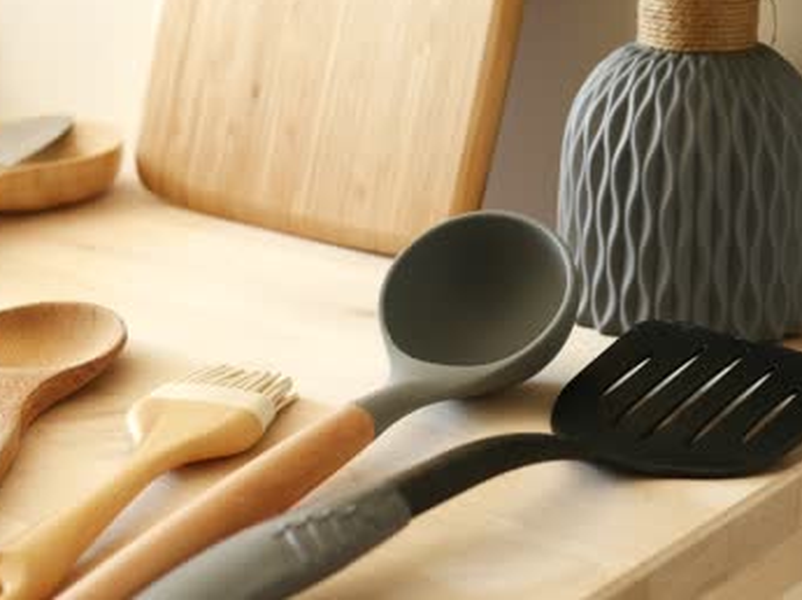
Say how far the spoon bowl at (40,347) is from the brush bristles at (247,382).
Approximately 10.3 centimetres

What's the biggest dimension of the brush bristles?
Approximately 4.5 centimetres

